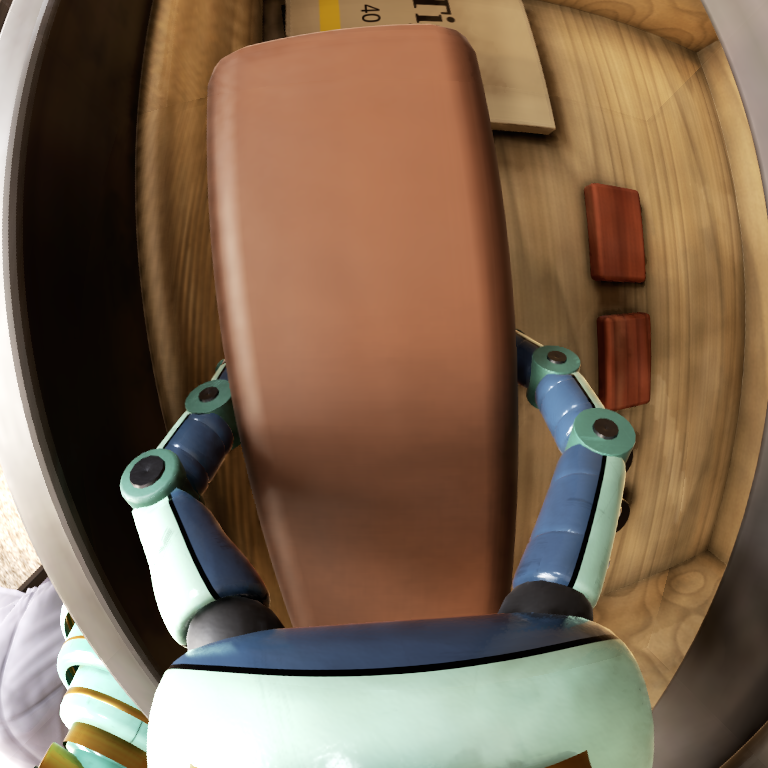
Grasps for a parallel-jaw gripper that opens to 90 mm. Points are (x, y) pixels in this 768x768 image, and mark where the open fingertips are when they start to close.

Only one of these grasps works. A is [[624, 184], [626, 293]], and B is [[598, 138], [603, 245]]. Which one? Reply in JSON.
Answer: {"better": "A", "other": "finger_hits_object"}

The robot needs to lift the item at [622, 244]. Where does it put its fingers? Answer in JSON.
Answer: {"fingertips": [[582, 179], [633, 290]]}

